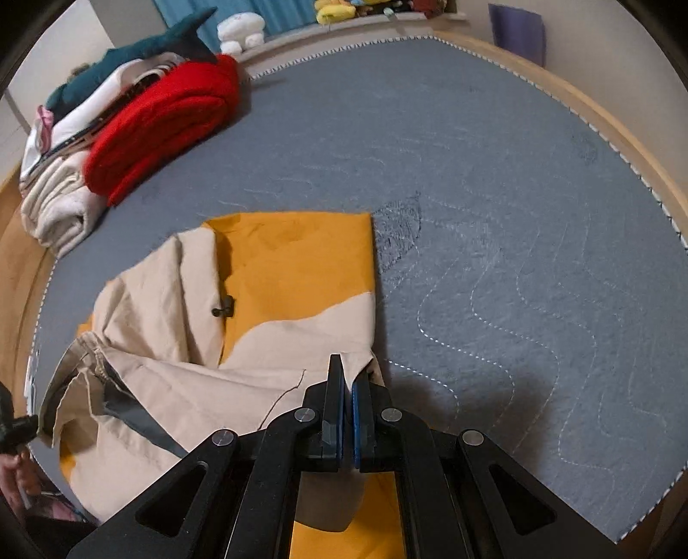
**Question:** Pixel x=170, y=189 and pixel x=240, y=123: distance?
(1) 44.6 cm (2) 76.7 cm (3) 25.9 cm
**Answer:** (3) 25.9 cm

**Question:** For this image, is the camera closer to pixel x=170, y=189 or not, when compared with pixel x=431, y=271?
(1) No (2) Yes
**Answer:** (1) No

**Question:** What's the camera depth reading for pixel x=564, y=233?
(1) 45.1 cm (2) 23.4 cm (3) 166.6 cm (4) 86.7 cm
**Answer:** (2) 23.4 cm

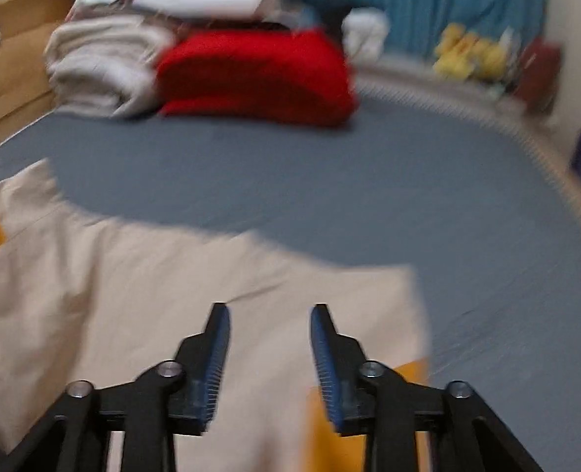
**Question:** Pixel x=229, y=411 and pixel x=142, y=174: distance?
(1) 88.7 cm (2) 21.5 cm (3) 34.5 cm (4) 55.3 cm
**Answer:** (4) 55.3 cm

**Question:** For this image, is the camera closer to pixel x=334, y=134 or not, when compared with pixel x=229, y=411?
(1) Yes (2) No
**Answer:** (2) No

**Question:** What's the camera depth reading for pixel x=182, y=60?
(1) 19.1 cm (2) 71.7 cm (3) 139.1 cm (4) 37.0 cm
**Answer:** (2) 71.7 cm

